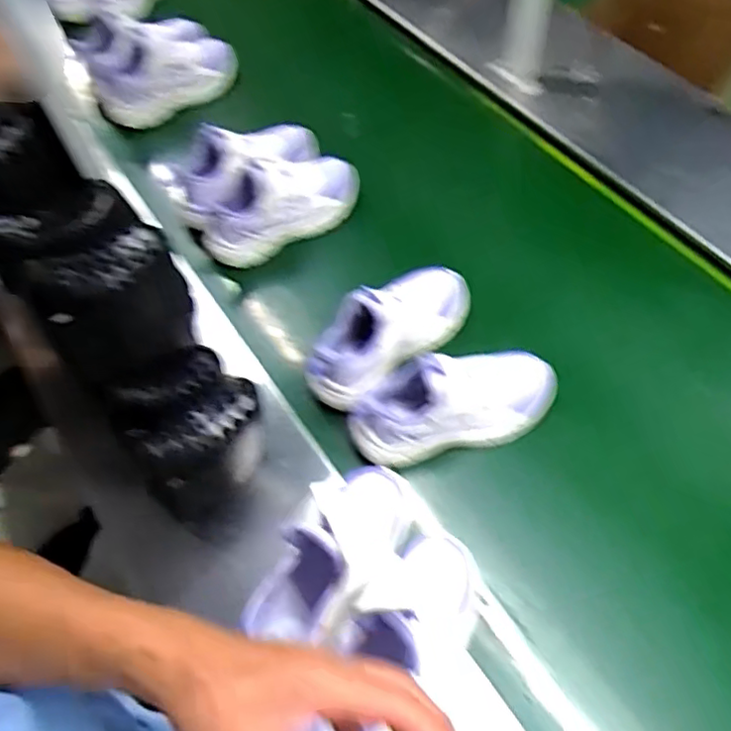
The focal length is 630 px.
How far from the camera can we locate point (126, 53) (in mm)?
1021

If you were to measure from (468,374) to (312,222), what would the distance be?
35.0cm

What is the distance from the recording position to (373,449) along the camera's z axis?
2.348ft

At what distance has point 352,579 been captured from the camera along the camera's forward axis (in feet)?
2.053

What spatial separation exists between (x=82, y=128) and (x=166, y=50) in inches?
7.94

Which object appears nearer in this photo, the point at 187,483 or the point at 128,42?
the point at 187,483

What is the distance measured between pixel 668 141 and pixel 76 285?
3.273ft

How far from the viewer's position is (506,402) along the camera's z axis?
69.2cm

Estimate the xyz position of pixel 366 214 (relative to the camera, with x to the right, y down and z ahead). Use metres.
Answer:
(0.003, -0.309, 1.282)

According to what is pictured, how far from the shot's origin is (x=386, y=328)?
710mm

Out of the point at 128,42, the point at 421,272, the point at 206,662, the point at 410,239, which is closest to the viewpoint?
the point at 206,662

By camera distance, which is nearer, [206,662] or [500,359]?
[206,662]

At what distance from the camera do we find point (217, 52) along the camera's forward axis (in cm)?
106.8

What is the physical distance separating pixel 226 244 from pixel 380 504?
17.15 inches

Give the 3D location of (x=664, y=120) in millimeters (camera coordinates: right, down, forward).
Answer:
(506, -415, 1061)

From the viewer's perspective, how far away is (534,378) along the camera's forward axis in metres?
0.711

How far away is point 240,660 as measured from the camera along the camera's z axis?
0.331m

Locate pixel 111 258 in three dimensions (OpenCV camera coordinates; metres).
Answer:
(-0.237, -0.100, 0.585)

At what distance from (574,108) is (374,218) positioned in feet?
1.390

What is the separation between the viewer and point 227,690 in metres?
0.315

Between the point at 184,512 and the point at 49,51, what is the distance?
0.686 meters

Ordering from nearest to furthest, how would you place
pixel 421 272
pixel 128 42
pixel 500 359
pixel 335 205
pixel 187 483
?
pixel 187 483 < pixel 500 359 < pixel 421 272 < pixel 335 205 < pixel 128 42
